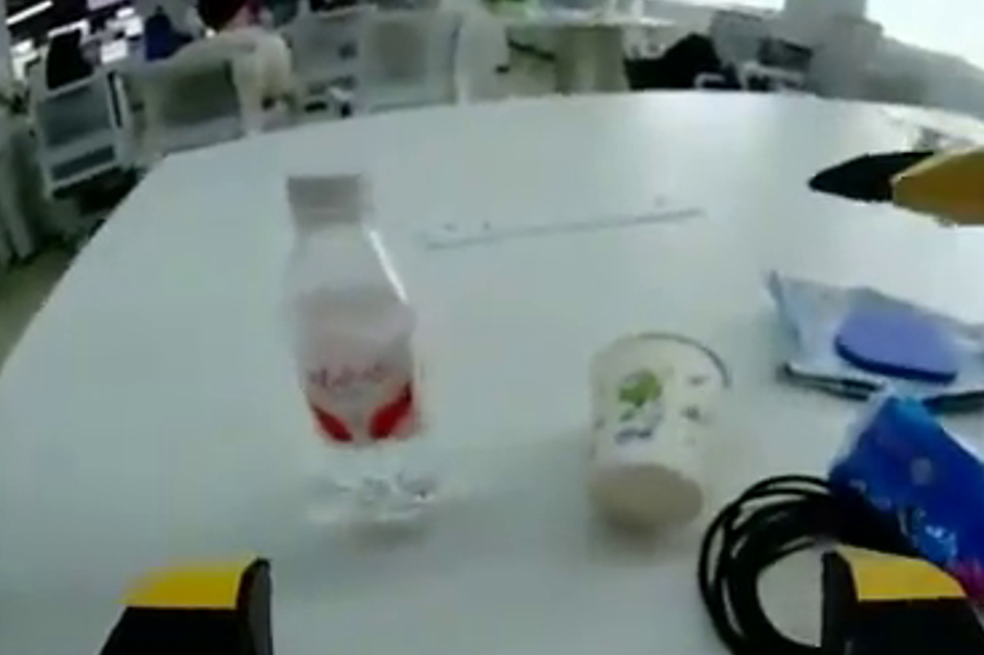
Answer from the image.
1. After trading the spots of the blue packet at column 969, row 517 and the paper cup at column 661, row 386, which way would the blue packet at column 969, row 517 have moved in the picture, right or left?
left
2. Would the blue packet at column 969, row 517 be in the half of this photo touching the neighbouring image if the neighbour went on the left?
no
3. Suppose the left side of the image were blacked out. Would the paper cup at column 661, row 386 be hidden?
no
